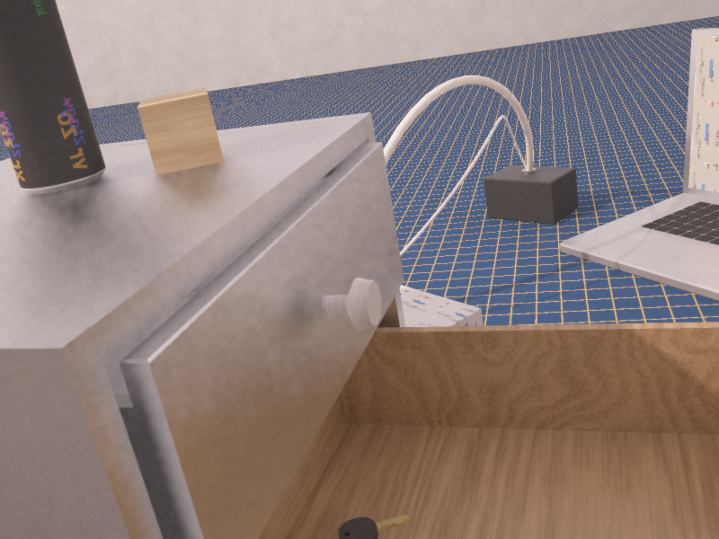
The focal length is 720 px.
(1) Camera distance of the key located at (368,527) in inches? Answer in a sentence.
Solution: The depth of the key located at (368,527) is 18.8 inches.
(2) does the block located at (180,131) exceed 30 inches in distance from the camera
Write 1 for yes and 0 for no.
Solution: 0
(3) Work out which of the spot at (474,210) and the spot at (488,264) is closer to the camera. Answer in a sentence.
Solution: In this photo, of the spot at (474,210) and the spot at (488,264), the one closer to the camera is the spot at (488,264).
(4) How far does the camera sit from the spot at (48,537) in inches? Answer in a sentence.
Solution: The z-distance from the camera to the spot at (48,537) is 10.2 inches.
(5) What's the distance from my viewpoint to the spot at (547,525) in inches? Answer in a sentence.
Solution: The distance between the lens and the spot at (547,525) is 18.0 inches.
